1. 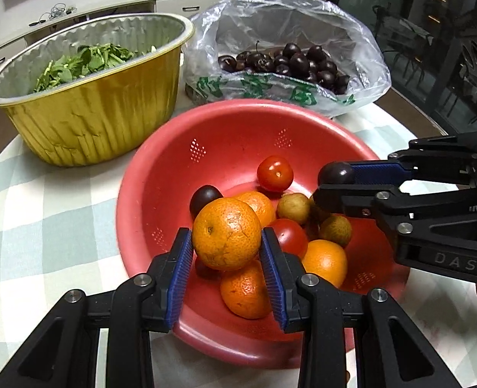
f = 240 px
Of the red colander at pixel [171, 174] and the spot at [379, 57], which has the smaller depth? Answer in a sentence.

That's the red colander at pixel [171, 174].

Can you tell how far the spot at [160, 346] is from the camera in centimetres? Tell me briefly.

12.5 cm.

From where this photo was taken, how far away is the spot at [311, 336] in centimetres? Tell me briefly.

About 5.8 cm.

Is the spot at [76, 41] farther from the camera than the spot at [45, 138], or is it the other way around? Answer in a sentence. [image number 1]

The spot at [76, 41] is the more distant one.

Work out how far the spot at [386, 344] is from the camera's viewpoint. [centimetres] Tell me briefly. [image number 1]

Approximately 4.7 cm.

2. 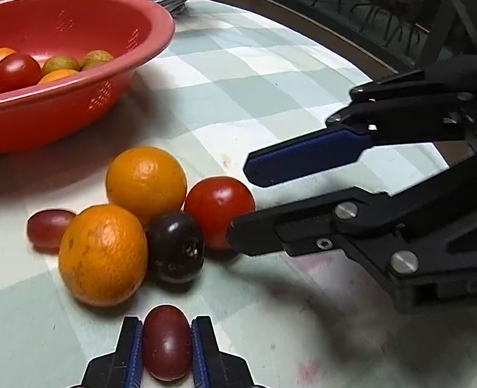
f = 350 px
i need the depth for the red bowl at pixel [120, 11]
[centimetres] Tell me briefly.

Maybe 22.7 cm.

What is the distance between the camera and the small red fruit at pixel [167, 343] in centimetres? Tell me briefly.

10.7 cm or so.

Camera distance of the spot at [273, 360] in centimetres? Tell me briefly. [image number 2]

Maybe 12.9 cm.

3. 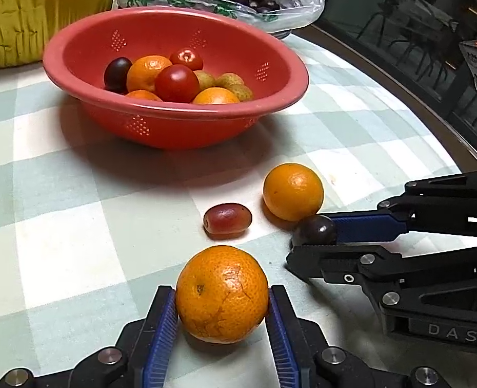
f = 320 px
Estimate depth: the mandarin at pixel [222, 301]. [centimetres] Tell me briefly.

Around 10.4 cm.

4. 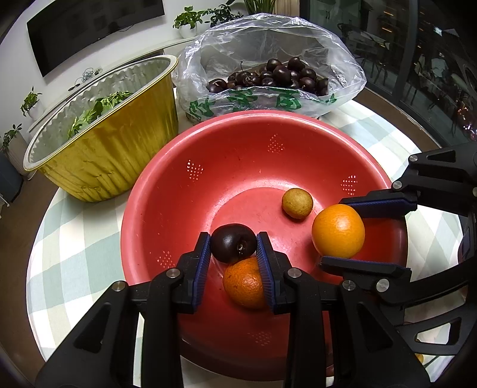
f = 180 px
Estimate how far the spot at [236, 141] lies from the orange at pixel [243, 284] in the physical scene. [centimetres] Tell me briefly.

Best guess: 12.0 cm.

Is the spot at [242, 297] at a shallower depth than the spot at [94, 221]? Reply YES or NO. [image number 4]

YES.

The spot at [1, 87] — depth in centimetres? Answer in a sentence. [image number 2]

The depth is 16.0 cm.

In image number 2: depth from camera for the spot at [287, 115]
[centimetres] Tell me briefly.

About 25.9 cm from the camera.

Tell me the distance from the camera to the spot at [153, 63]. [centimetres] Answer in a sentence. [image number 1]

It's 15.6 cm away.

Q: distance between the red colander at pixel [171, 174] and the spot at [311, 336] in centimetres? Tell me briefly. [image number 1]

Roughly 13.9 cm in a straight line.

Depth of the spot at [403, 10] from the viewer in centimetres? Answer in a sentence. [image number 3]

It's roughly 205.2 cm from the lens.

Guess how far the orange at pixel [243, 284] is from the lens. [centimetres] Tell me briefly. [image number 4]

Approximately 9.8 cm.

